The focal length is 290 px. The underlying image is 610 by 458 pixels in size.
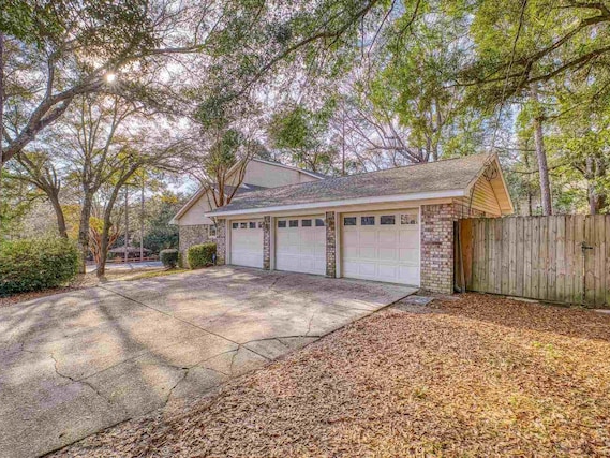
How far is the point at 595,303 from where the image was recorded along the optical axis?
5.49 meters

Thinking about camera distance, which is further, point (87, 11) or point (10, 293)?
point (10, 293)

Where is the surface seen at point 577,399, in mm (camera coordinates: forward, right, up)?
(2515, 2406, -1505)

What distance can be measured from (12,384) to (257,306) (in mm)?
3503

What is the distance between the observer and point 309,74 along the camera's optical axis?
5520 mm

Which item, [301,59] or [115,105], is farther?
[115,105]

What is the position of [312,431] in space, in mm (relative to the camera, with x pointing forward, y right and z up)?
(2225, 60, -1541)

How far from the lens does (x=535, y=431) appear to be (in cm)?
214

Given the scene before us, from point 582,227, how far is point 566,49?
3711 millimetres

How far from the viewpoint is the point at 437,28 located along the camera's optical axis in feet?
19.0

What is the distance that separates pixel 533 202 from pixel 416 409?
32821 mm

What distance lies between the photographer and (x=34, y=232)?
27938mm

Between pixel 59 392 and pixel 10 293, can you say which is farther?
pixel 10 293

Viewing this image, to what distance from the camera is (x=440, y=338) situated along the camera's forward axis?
13.2 feet

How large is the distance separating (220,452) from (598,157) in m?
17.3

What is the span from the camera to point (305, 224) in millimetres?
9754

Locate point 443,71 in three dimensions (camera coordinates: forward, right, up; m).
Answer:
(5.68, 2.73, 3.10)

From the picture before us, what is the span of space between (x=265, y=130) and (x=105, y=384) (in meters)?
6.13

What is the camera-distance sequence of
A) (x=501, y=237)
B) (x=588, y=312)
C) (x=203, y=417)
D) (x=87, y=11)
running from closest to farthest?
(x=203, y=417)
(x=87, y=11)
(x=588, y=312)
(x=501, y=237)

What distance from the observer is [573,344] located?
12.3ft

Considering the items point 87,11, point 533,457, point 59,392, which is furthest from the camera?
point 87,11

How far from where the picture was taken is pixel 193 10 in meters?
6.57

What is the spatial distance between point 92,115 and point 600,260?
19558 mm
